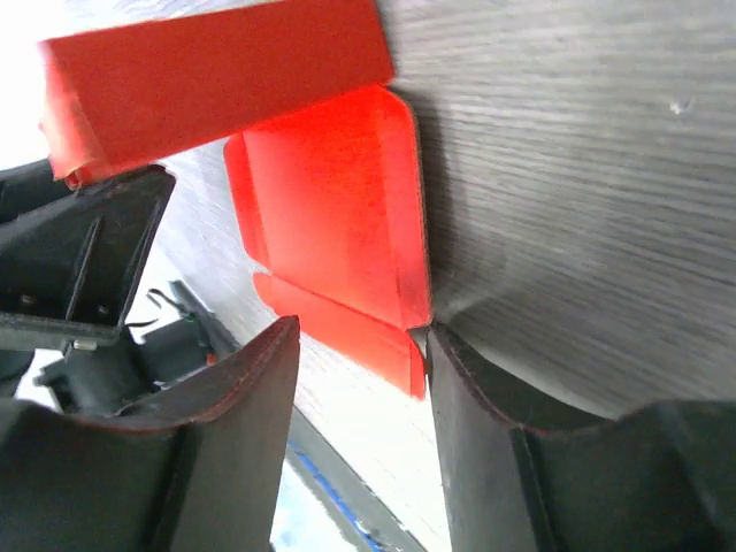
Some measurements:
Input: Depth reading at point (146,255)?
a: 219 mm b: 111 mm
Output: a
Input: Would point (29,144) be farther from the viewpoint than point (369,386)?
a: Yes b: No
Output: a
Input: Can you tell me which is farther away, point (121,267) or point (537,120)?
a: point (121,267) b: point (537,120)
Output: a
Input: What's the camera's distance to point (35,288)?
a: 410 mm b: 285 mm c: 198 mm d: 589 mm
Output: c
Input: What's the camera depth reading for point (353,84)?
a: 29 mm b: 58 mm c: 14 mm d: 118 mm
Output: d
